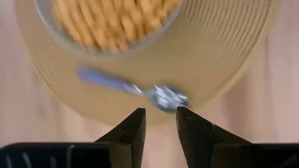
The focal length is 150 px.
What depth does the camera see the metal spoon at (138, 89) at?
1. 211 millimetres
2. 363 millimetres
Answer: 1
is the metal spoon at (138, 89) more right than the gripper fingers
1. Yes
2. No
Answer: 2
